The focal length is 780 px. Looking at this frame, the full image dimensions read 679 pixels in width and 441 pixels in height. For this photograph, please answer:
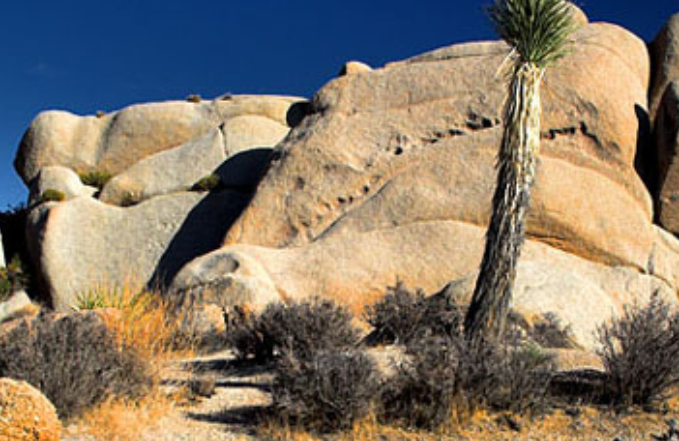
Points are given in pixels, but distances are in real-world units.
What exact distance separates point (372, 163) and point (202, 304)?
656 centimetres

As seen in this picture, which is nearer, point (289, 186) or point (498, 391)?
point (498, 391)

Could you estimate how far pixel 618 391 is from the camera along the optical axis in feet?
26.0

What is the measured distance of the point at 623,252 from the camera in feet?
52.0

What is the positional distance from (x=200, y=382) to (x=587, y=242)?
31.9 ft

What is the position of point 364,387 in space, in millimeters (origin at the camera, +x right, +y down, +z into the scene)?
(247, 1640, 7538)

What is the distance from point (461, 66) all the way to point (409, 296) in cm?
900

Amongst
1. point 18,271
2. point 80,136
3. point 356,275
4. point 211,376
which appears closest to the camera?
point 211,376

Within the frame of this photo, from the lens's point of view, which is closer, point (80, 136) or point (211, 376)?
point (211, 376)

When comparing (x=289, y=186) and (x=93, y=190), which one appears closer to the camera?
(x=289, y=186)

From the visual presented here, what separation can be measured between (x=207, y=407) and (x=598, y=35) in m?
15.3

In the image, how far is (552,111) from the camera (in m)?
18.1

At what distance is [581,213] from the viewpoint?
16192mm

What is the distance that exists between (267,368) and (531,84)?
4.97 m

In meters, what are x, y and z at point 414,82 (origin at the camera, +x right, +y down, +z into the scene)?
(1.83, -3.26, 19.67)

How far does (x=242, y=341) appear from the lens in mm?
10393

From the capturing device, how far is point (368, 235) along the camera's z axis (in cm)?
1645

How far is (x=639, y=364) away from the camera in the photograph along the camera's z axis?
7.83 m

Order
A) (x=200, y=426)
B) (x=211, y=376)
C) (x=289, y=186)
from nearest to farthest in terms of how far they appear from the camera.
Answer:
1. (x=200, y=426)
2. (x=211, y=376)
3. (x=289, y=186)

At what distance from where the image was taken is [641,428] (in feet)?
23.8

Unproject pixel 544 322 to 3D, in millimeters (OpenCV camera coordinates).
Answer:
(3144, 1562, 11891)

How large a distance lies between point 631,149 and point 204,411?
1335 cm

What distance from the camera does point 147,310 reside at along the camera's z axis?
11518 mm
